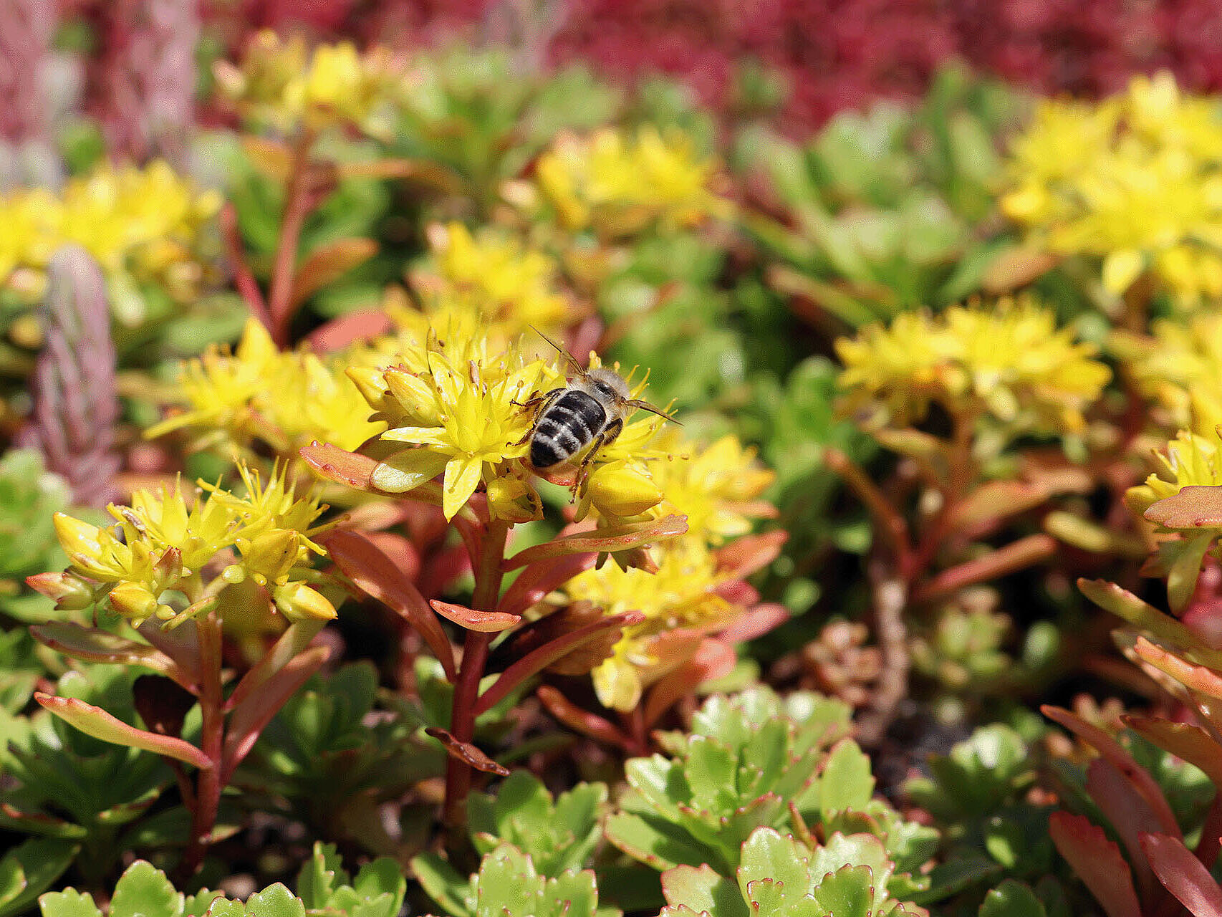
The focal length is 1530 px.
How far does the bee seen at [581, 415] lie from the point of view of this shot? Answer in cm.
15 centimetres
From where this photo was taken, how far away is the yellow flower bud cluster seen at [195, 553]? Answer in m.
0.15 metres
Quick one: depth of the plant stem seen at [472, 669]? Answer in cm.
16 centimetres
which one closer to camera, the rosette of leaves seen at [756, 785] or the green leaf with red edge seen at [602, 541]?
the green leaf with red edge
